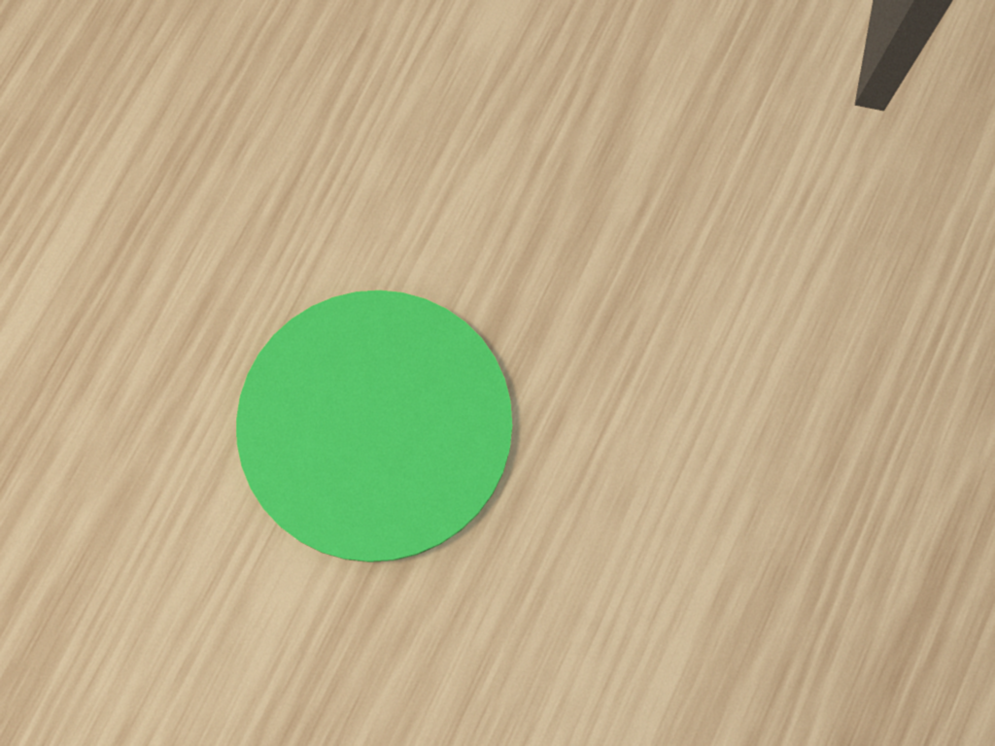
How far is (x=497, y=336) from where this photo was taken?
45.9cm

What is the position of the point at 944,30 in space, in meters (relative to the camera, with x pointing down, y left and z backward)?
(-0.117, -0.153, -0.484)

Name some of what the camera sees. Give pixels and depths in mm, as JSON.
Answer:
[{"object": "coaster", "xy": [374, 425], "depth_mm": 448}]

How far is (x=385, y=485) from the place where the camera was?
1.456 feet

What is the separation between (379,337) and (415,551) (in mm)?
70

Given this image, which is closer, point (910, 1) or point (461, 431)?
point (910, 1)

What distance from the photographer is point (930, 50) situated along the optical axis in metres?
0.482

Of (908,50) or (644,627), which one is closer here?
(908,50)

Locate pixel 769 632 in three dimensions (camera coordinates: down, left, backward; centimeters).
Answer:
(8.0, -8.4, -43.6)

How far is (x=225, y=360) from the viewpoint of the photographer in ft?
1.502

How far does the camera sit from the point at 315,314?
0.457m

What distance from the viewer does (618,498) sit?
0.446 m

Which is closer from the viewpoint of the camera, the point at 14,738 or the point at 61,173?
the point at 14,738

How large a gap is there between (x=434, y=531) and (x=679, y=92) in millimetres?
170

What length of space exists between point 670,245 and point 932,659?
154mm

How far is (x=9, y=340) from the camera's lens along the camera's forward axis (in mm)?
460

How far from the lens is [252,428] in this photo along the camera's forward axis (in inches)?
17.65

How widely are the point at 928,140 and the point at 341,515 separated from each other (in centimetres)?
23.1
